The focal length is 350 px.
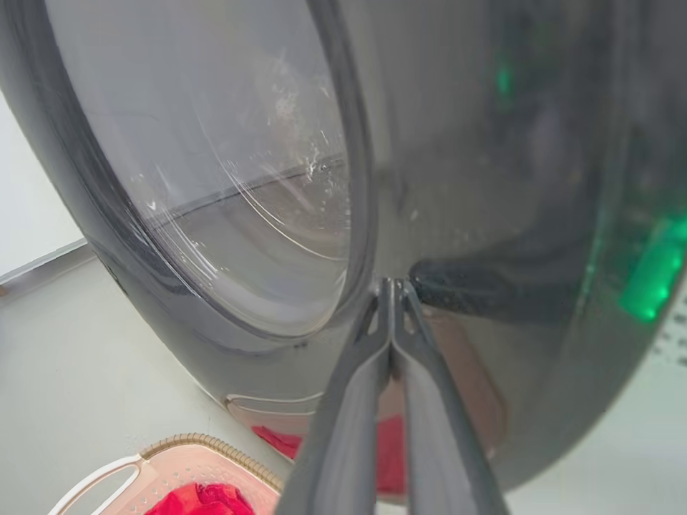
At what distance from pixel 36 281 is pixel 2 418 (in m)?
0.40

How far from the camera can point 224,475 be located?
0.36 m

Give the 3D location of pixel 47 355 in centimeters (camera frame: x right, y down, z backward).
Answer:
(-54.2, 18.0, -67.7)

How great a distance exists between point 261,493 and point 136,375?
39.9 centimetres

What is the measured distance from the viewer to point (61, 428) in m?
0.55

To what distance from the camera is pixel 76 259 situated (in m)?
0.93

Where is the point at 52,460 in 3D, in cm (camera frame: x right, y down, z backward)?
(-40.6, 28.4, -50.9)

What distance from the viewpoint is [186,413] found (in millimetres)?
551

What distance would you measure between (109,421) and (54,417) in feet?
0.31

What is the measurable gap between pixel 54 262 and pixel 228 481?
2.808ft

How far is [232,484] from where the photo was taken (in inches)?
14.34

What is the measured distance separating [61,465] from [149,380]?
152 millimetres

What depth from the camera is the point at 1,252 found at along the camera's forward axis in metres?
0.89

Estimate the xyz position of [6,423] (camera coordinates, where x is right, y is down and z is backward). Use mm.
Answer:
(-524, 257, -565)

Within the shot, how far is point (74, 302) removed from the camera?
2.589ft

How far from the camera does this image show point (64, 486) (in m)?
0.48

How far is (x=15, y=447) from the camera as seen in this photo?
0.53m
